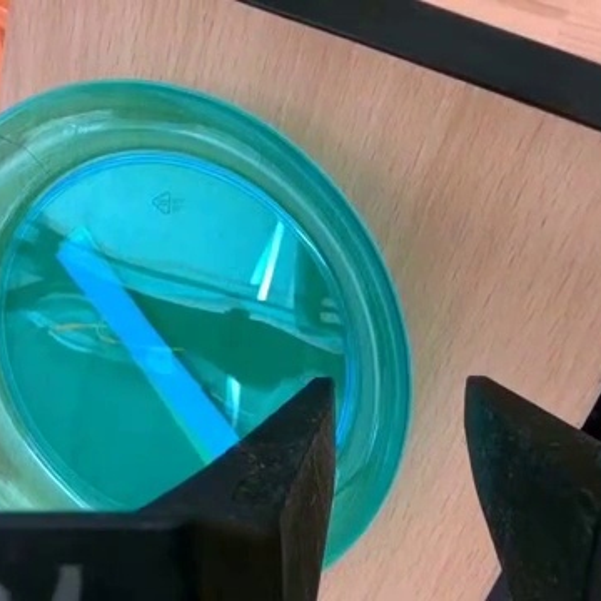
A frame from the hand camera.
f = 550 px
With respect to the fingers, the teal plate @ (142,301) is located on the left.
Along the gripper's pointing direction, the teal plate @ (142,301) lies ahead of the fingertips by 2.3 in.
